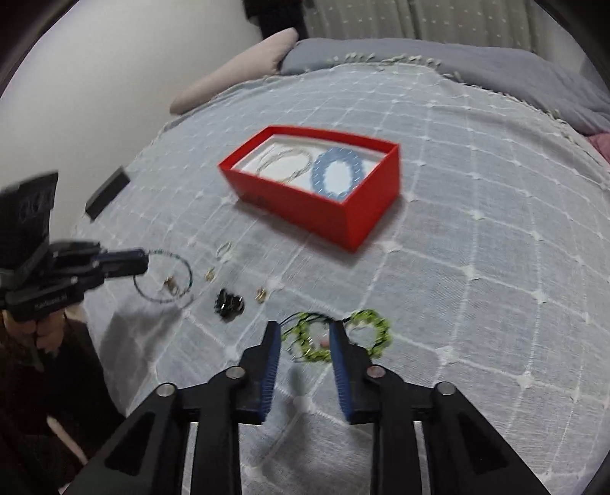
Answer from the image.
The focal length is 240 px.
From the lens, the point at column 282, row 351 is about 0.167 m away.
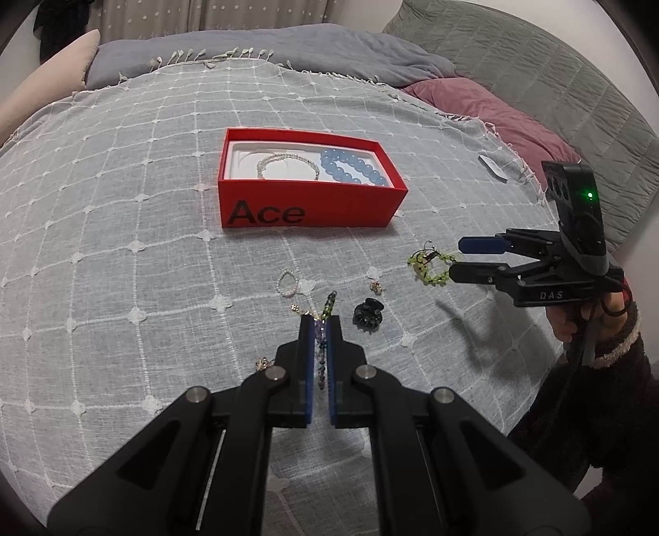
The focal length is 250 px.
From the lens, the point at column 339, row 366 is about 0.085 m away.
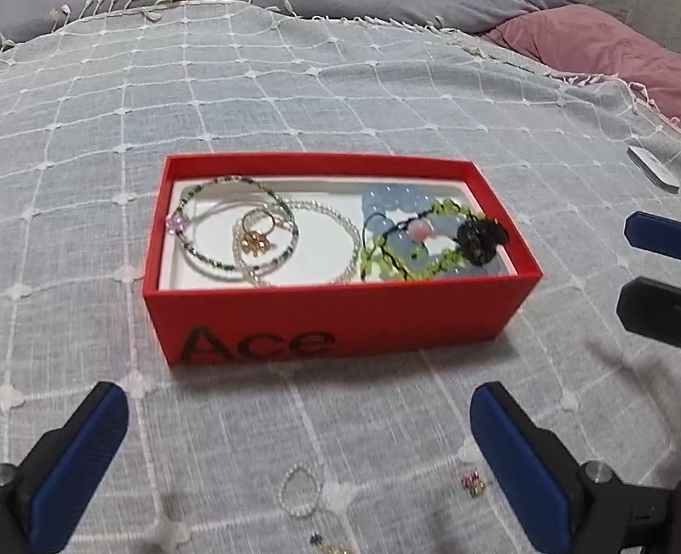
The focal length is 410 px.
From the lens, the point at column 68, row 205 is about 0.234 m away.
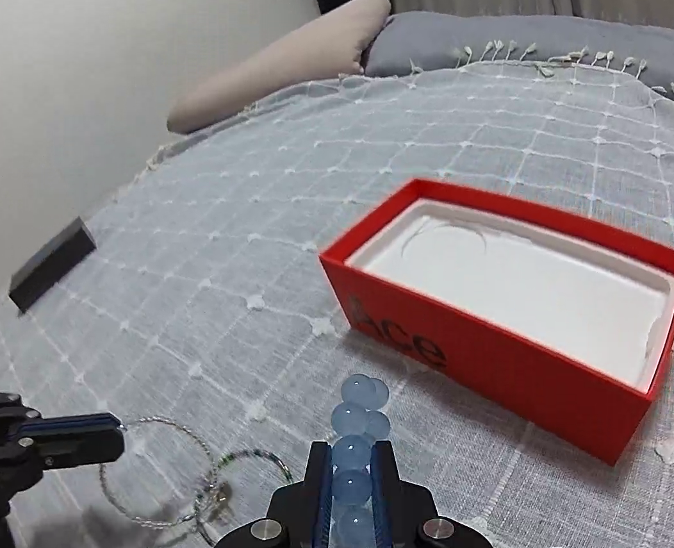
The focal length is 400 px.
From the lens, the point at column 255, row 449 is about 0.197 m away.
